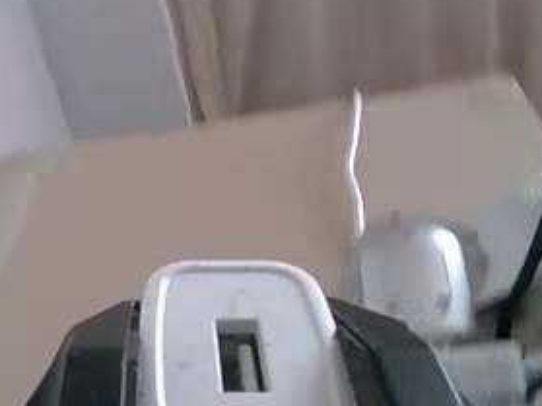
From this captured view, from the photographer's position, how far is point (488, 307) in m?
0.314

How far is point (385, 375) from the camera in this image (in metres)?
0.075

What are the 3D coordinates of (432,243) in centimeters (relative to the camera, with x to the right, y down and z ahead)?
(6.4, 1.7, 32.7)

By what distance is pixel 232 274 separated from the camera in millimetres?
95

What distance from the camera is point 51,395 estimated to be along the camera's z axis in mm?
69

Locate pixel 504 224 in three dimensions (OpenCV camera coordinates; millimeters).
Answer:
(93, 9, 329)

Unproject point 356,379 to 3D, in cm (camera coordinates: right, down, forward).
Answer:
(0.9, 1.8, 7.9)

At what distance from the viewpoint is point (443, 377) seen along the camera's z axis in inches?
2.97

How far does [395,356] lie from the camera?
0.078 meters

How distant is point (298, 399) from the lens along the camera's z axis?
77 mm

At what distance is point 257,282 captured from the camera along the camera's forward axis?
0.094m

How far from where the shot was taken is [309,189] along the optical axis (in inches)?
23.79
